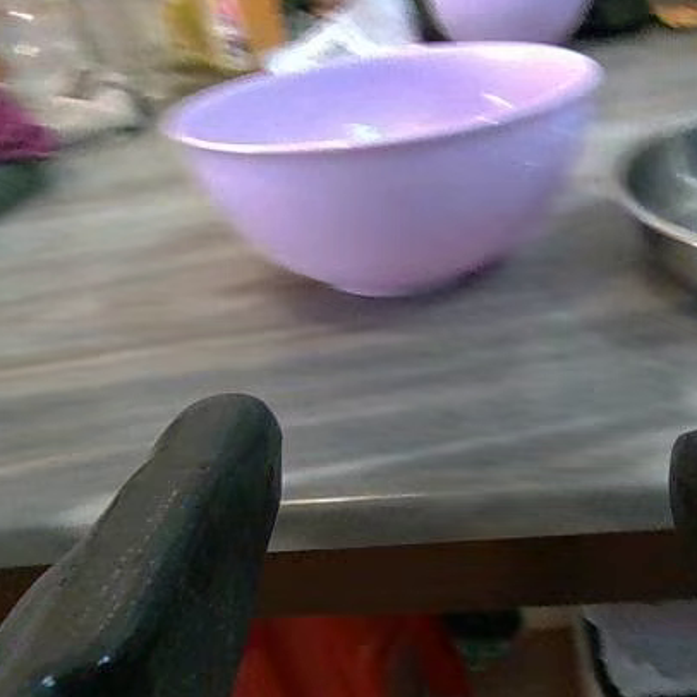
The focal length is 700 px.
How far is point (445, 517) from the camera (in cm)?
17.2
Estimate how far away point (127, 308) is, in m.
0.27
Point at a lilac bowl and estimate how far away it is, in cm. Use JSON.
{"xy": [385, 158], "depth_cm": 18.7}
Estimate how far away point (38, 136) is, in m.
0.43
